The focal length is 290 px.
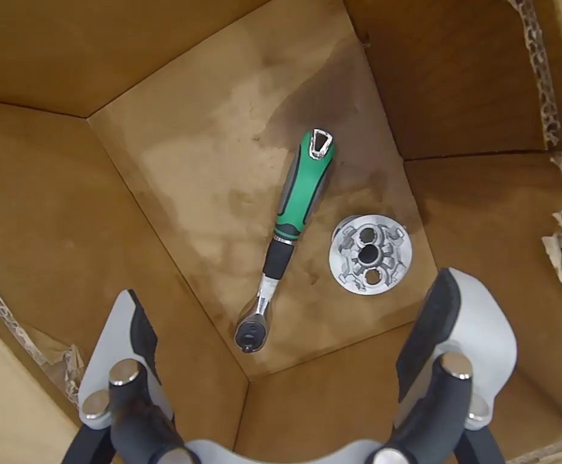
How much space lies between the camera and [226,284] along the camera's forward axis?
27.3 centimetres

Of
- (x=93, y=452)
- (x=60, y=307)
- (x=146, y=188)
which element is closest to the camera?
(x=93, y=452)

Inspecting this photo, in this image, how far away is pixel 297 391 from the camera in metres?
0.255

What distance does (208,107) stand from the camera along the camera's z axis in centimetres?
23.9

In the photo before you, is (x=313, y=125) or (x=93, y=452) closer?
(x=93, y=452)

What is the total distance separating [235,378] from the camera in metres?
0.276

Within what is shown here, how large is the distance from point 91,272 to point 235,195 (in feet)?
0.390

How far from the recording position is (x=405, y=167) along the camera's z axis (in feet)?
0.768

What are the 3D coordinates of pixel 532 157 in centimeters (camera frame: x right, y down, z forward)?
(9.5, -2.8, 10.3)

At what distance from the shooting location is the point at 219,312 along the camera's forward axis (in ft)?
0.920

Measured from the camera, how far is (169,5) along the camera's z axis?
0.557 ft

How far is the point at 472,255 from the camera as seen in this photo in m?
0.178

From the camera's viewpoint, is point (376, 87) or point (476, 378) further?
point (376, 87)

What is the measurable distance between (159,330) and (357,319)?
0.564ft

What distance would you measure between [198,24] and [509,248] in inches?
9.22

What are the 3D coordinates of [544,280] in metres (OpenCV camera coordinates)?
(0.117, 0.021, 0.117)

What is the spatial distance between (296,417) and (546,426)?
0.170m

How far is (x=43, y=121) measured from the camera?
20.0 cm

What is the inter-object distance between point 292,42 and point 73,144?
0.177 meters

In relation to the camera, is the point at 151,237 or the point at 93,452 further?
the point at 151,237

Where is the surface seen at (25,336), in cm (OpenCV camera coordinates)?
(-11.5, 4.7, 12.9)

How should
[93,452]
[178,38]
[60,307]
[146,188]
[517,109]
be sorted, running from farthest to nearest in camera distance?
[146,188], [178,38], [60,307], [517,109], [93,452]

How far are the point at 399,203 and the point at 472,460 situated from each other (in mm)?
203
